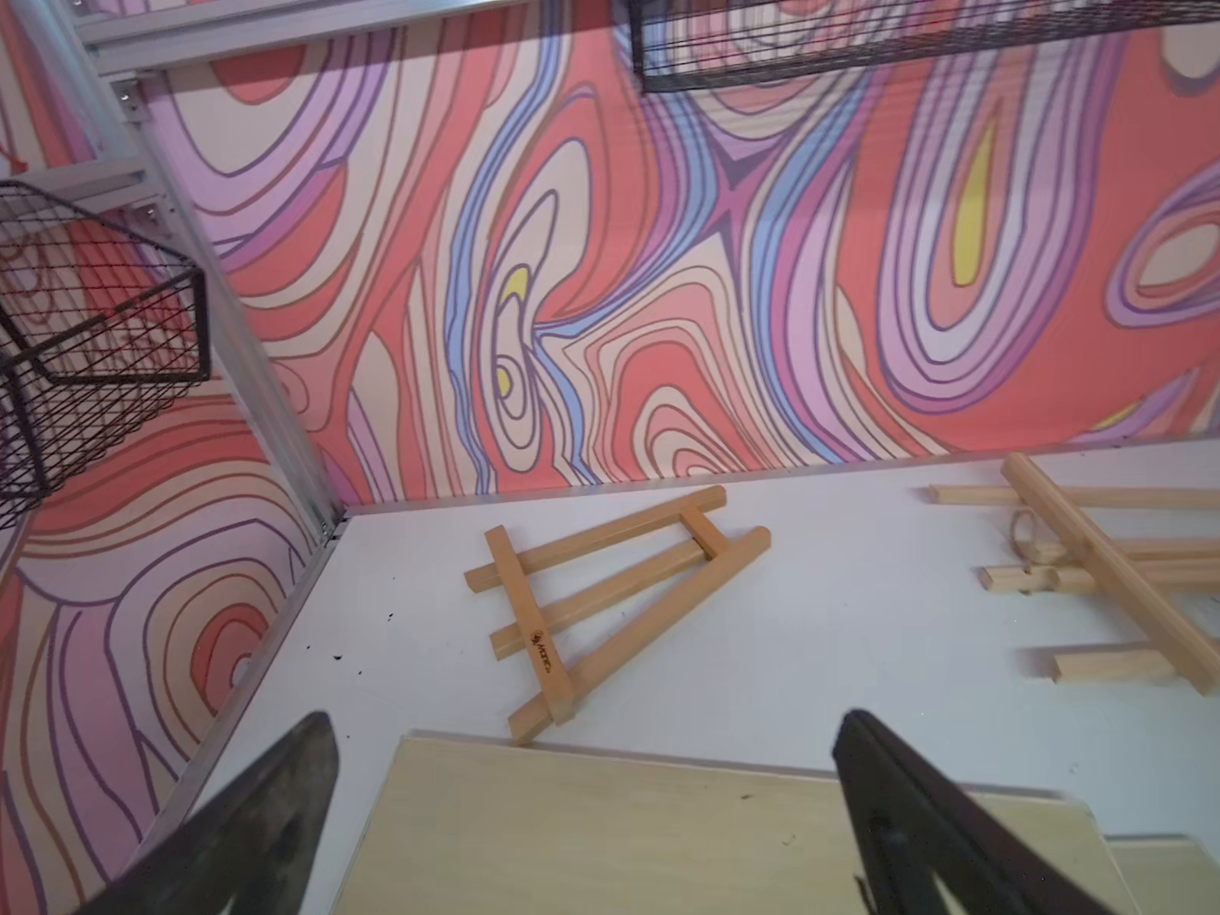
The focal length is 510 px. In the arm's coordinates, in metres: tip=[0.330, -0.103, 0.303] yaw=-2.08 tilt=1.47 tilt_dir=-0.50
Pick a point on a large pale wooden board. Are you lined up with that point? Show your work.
Large pale wooden board: at (503, 831)
Spot straight below the gripper: below the picture
Offset right in the picture ≈ -0.082 m
Offset up in the picture ≈ 0.110 m
Picture right, in the arm's axes = (cos(yaw), sin(yaw)) = (cos(-2.08), sin(-2.08)) = (-0.487, -0.873)
Picture up, in the arm's axes = (-sin(yaw), cos(yaw)) = (0.873, -0.487)
Move = offset right × picture right + offset up × picture up = -0.082 × (-0.487, -0.873) + 0.110 × (0.873, -0.487) = (0.136, 0.018) m
New position = tip + move = (0.330, -0.103) + (0.136, 0.018) = (0.466, -0.085) m
Length of the move = √(0.136² + 0.018²) = 0.137 m
Lined up (within 0.02 m)? 0.137 ≥ 0.02, so no
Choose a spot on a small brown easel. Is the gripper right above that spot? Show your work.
Small brown easel: at (728, 557)
Spot straight below the gripper: below the picture
Offset right in the picture ≈ 0.108 m
Offset up in the picture ≈ 0.291 m
Picture right, in the arm's axes = (cos(yaw), sin(yaw)) = (cos(-2.08), sin(-2.08)) = (-0.487, -0.873)
Picture up, in the arm's axes = (-sin(yaw), cos(yaw)) = (0.873, -0.487)
Move = offset right × picture right + offset up × picture up = 0.108 × (-0.487, -0.873) + 0.291 × (0.873, -0.487) = (0.201, -0.236) m
New position = tip + move = (0.330, -0.103) + (0.201, -0.236) = (0.531, -0.339) m
Length of the move = √(0.201² + (-0.236)²) = 0.310 m
Lined up (within 0.02 m)? 0.310 ≥ 0.02, so no
